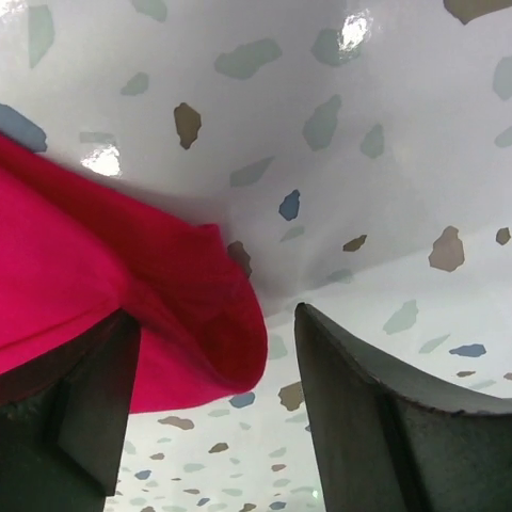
What left-right shift would put the TCP in line with the cloth at (x=2, y=253)? (in cm) Reply in plain English. Answer: 6.9 cm to the left or so.
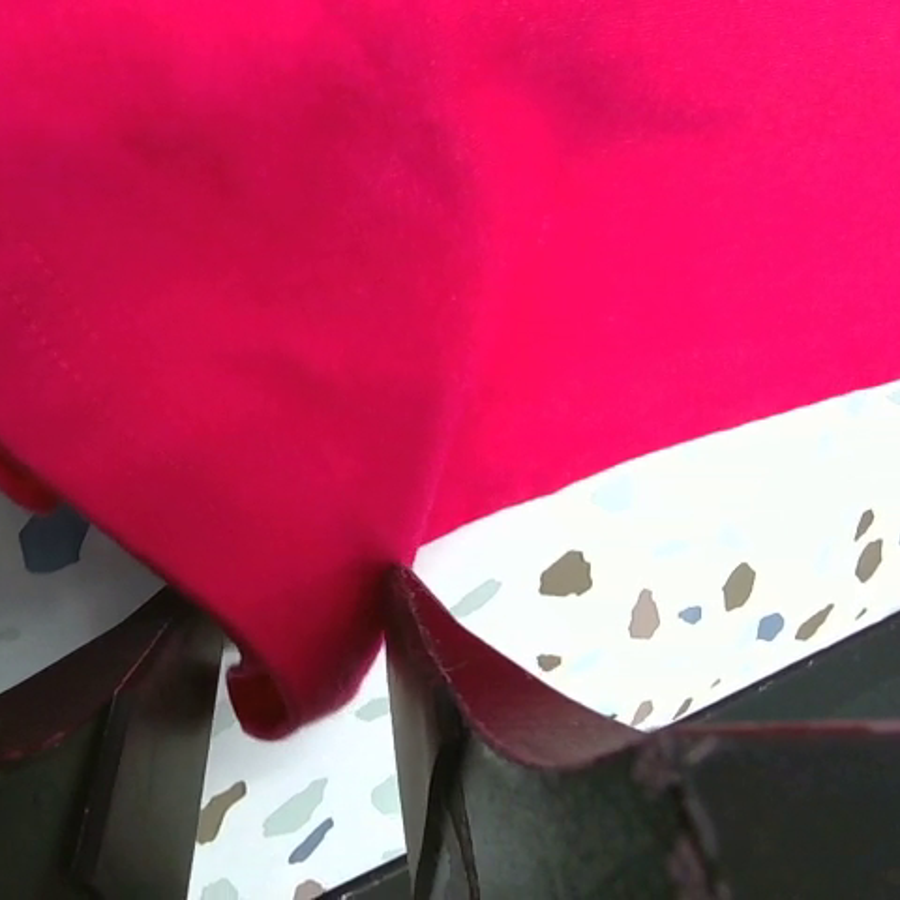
What left-right shift would put the TCP in line with the cloth at (x=248, y=280)? (in cm) Reply in plain English. Answer: 0.8 cm to the left or so.
